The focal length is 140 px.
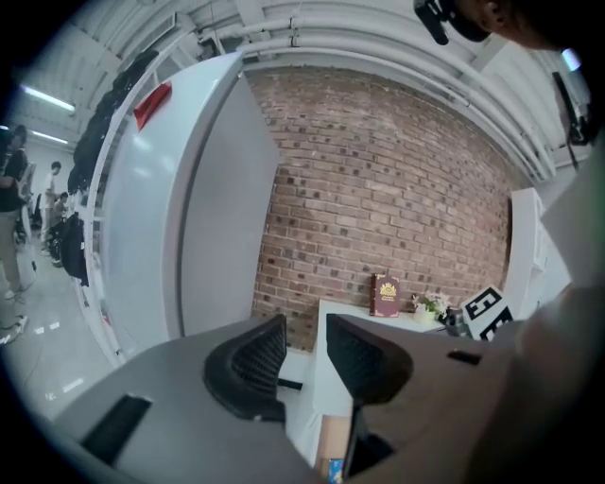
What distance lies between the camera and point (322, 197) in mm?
771

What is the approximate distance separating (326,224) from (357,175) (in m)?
0.343

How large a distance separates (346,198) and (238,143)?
594 mm

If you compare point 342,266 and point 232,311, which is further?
point 342,266

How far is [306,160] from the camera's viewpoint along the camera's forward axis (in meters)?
0.773

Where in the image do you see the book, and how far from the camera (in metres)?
[385,296], 0.658 metres

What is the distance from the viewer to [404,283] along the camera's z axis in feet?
2.404

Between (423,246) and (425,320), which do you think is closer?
(425,320)

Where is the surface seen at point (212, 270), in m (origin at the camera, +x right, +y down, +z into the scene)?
(-0.269, 0.087, 0.373)

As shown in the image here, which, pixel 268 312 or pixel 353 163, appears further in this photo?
pixel 268 312

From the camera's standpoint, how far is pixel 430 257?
71.2 centimetres

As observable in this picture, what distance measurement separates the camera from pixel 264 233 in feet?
2.644

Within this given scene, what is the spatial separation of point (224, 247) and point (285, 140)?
2.501ft

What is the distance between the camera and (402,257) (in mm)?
733

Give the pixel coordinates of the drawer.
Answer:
(330, 438)

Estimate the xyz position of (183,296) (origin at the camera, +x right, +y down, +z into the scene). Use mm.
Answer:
(-285, 131, 267)

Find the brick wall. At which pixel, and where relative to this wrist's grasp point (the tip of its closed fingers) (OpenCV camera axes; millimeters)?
[377, 181], offset (421, -405, 627)

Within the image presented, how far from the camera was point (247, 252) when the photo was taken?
0.590m

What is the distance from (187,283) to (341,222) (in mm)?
717

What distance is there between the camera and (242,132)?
353 mm
